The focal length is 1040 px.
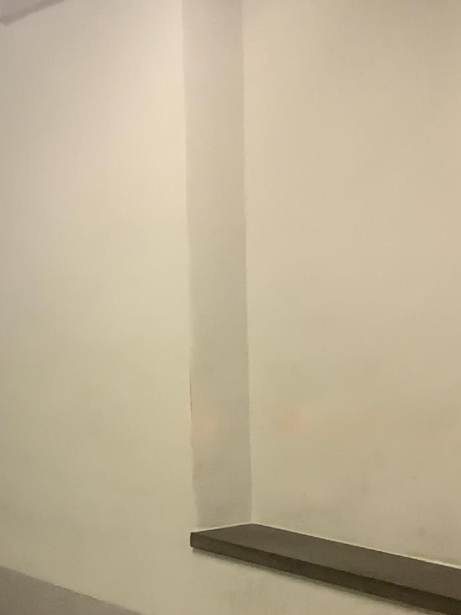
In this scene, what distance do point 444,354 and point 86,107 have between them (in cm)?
183

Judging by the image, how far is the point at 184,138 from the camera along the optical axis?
3819mm

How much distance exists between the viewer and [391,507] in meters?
3.52

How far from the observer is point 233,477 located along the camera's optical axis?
4017 mm

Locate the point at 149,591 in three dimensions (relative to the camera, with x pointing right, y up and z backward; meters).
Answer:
(-0.32, -1.13, -4.08)

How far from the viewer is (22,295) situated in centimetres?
467

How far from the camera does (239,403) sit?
4.01 meters

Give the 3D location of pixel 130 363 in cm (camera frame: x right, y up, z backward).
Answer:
(-40, -22, -411)

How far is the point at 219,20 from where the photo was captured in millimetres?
3877

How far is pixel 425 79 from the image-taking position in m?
3.36

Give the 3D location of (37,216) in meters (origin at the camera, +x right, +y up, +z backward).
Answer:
(-0.85, 0.40, -4.56)

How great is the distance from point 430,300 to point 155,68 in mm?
1395

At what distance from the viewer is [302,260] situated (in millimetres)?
3776

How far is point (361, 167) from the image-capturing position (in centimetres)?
357
